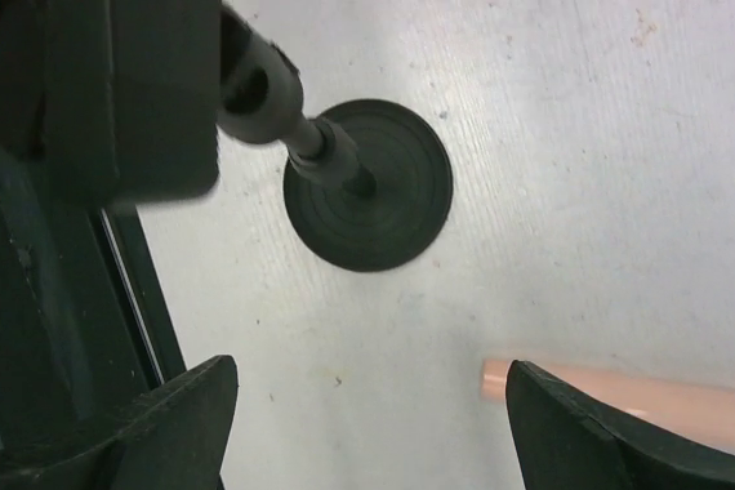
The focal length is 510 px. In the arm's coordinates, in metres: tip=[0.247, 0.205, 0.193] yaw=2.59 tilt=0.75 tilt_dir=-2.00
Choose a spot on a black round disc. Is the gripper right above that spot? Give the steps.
Black round disc: at (375, 232)
Going straight down, the gripper lands at: (406, 300)
Error right in the image ≈ -0.019 m
Error up in the image ≈ 0.045 m
Image right, in the arm's axes = (cos(yaw), sin(yaw)) = (cos(2.59), sin(2.59)) = (-0.852, 0.524)
Image up, in the arm's axes = (-sin(yaw), cos(yaw)) = (-0.524, -0.852)
Move = error right · image right + error up · image up = -0.019 · (-0.852, 0.524) + 0.045 · (-0.524, -0.852) = (-0.007, -0.048) m
New position = tip + move = (0.247, 0.205) + (-0.007, -0.048) = (0.240, 0.157) m
Length of the move = √((-0.007)² + (-0.048)²) = 0.049 m
Lined up (within 0.02 m)? 0.049 ≥ 0.02, so no
